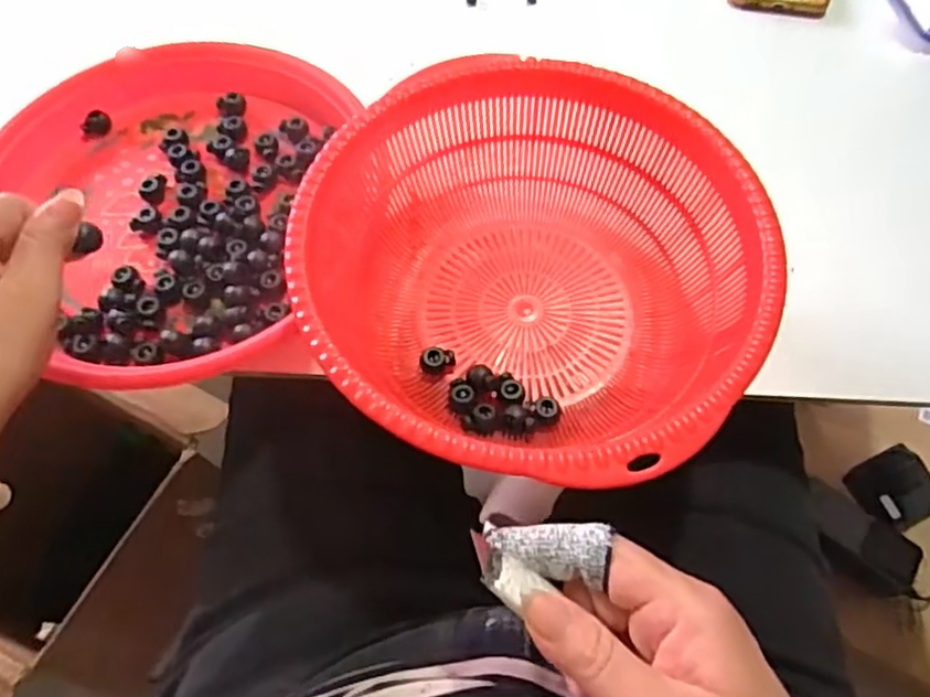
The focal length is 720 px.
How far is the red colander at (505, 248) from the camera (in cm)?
38.0
